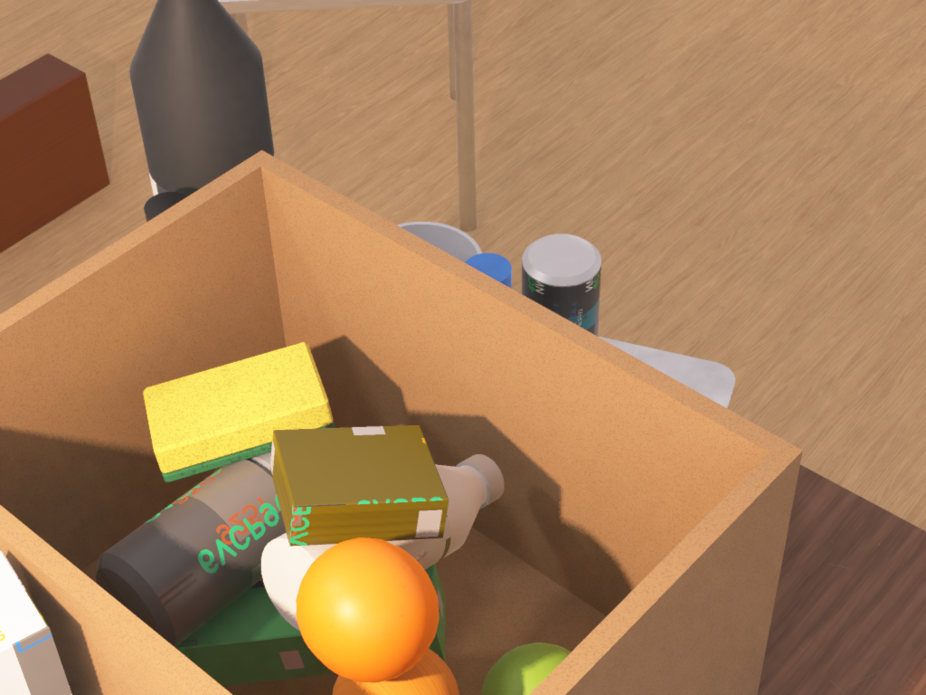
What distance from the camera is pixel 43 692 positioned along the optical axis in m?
0.75

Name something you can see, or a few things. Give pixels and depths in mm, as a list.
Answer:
- box [357, 484]: 825 mm
- sponge [234, 410]: 914 mm

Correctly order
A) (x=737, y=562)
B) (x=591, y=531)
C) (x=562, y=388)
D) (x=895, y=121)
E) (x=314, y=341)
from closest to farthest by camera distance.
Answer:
(x=737, y=562), (x=562, y=388), (x=591, y=531), (x=314, y=341), (x=895, y=121)

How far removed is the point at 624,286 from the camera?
2.47 metres

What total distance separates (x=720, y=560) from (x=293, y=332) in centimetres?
39.8

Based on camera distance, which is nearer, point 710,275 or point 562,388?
point 562,388

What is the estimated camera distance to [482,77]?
9.534 feet

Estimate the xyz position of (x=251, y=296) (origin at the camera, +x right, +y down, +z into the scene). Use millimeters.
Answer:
(-139, -34, 1028)

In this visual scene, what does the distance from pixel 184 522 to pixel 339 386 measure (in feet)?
0.69

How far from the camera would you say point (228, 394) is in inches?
36.56

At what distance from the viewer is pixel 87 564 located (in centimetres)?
102.2

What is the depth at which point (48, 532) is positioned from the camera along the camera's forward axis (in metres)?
0.98

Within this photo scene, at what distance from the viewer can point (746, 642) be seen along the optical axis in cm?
87.1

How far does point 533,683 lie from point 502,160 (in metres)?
1.92

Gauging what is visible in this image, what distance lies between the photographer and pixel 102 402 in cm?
96.2

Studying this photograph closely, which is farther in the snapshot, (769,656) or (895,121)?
(895,121)

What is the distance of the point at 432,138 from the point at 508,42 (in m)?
0.34

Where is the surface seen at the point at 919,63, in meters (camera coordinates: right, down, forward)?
(0.850, -0.528, 2.905)
